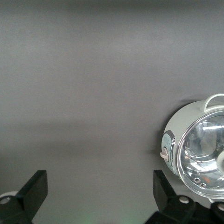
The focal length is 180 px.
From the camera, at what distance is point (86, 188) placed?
0.612 metres

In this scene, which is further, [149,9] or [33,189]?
[149,9]

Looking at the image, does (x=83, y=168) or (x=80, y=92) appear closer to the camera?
(x=80, y=92)

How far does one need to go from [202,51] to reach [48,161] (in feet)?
1.901

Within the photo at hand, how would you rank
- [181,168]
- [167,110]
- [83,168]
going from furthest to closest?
[83,168]
[167,110]
[181,168]

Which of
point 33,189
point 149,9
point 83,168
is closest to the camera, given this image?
point 33,189

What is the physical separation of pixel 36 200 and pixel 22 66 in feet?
1.597

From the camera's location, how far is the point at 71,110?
0.552m

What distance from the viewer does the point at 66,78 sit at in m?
0.531

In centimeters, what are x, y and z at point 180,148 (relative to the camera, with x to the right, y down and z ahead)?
(17.0, 9.0, 45.1)

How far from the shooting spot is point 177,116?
523 millimetres

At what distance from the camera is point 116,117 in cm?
55.7

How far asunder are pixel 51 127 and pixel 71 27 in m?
0.301

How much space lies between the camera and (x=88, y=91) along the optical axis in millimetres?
540

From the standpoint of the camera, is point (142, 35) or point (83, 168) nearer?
point (142, 35)

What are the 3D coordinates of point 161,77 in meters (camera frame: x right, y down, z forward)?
(0.145, -0.102, 0.532)

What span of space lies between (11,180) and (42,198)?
57.1 cm

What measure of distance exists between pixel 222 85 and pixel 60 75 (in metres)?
0.480

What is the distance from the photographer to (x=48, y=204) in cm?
62.5

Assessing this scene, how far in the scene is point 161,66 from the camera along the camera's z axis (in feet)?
1.722

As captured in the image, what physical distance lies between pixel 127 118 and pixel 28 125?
30.9 cm

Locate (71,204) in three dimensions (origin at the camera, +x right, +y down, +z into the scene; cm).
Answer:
(-14.4, 32.7, 62.6)

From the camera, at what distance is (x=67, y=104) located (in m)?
0.548
